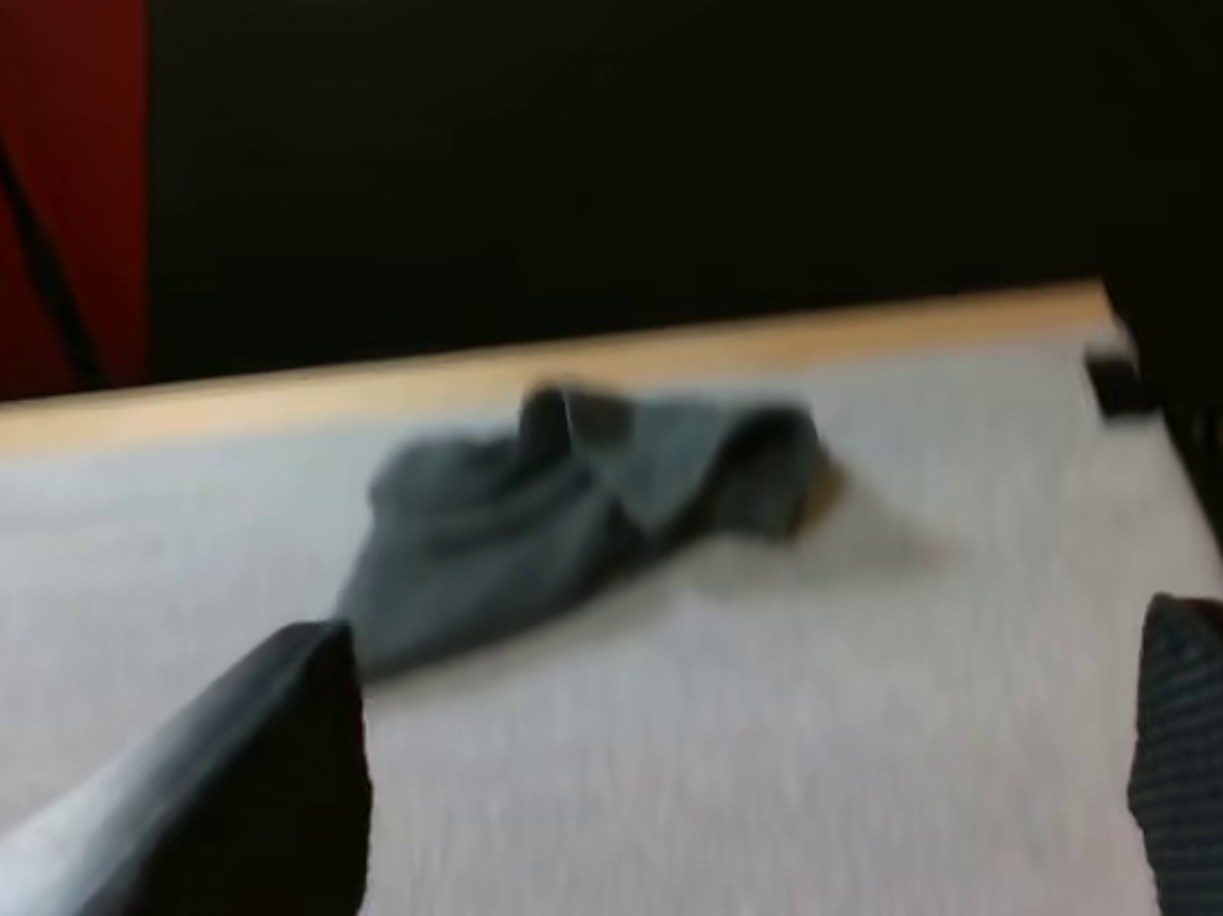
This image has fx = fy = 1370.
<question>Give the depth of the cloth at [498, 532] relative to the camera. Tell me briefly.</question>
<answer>68.1cm or so.</answer>
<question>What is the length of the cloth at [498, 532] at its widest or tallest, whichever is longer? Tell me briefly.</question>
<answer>Approximately 24.8cm.</answer>
